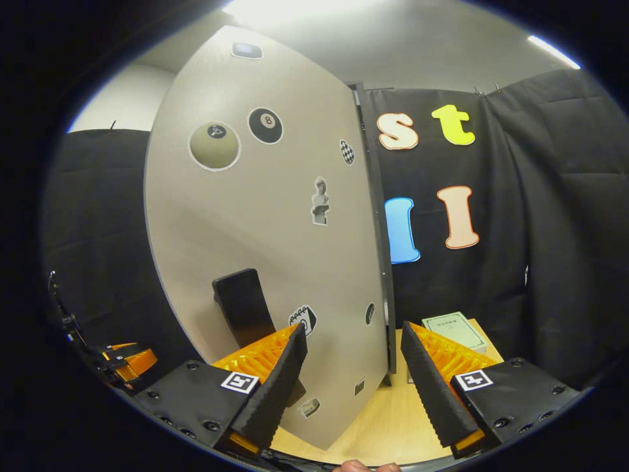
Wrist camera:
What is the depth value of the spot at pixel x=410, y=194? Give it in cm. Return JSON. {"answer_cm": 80.8}
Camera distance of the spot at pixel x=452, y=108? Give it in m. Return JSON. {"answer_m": 0.715}
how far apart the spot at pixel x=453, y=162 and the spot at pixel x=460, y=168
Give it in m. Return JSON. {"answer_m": 0.049}
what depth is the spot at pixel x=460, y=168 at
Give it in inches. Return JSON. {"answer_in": 29.1}
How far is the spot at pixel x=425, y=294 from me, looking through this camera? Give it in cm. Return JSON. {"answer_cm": 82.2}
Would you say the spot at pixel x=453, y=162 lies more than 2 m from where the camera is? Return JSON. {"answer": false}
